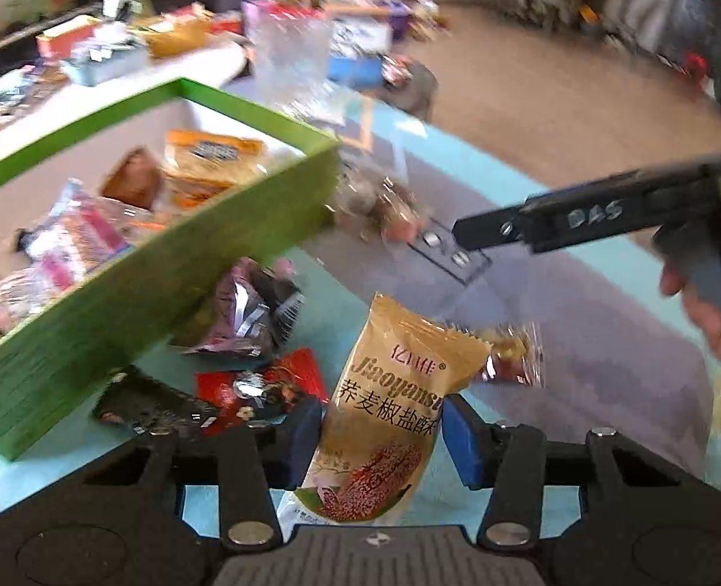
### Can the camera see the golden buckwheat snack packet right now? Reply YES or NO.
YES

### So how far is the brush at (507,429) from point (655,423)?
Not found

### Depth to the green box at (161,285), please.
21.9 cm

